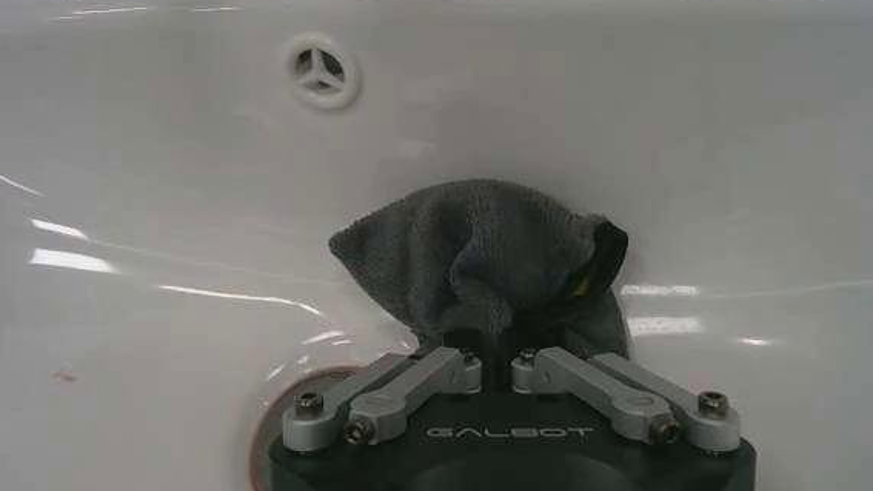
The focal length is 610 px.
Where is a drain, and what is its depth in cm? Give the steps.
Pixel: (324, 74)
Edge pixels: (309, 33), (336, 109)
Size in the image = sqrt((336 - 309)**2 + (109 - 33)**2) = 81 px
Physical size ~ 2.7 cm
Depth = focal length * physical size / size in the image = 610 * 2.7 / 81 = 20.3 cm
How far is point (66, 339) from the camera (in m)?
0.27
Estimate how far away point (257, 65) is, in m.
0.21
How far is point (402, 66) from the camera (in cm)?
20.0
